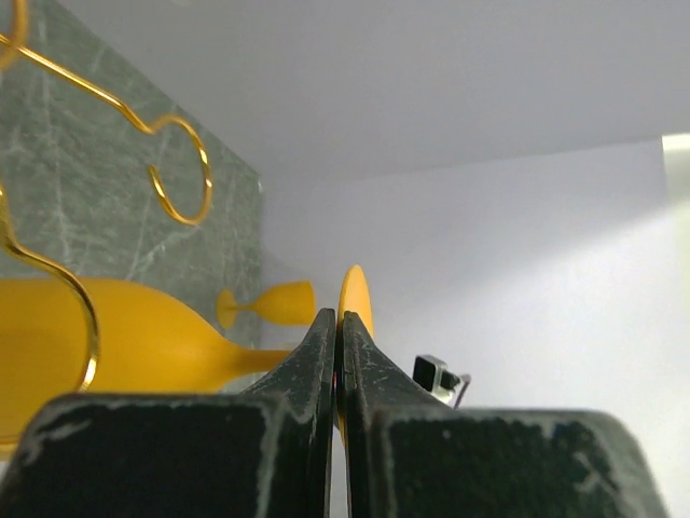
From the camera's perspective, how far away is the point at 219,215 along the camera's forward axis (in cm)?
81.1

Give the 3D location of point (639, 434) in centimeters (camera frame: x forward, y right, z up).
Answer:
(80.8, 57.4, -33.4)

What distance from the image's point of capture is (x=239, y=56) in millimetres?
592

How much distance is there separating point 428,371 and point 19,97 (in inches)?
22.39

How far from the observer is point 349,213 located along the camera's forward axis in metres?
0.986

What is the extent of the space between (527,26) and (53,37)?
0.573 metres

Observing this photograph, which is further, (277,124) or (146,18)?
(277,124)

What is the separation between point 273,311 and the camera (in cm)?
75.1

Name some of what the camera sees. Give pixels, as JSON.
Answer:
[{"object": "bowl", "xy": [140, 340]}]

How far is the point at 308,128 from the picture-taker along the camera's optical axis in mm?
789

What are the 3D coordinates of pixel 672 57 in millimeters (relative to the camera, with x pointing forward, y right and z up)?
(597, 469, 291)

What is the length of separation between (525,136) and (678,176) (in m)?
0.366

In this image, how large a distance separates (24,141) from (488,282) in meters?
0.805

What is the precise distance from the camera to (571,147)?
0.868m

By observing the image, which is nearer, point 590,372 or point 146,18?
point 146,18

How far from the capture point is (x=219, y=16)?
0.521m

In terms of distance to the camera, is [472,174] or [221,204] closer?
[221,204]

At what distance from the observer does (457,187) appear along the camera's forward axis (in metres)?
0.939
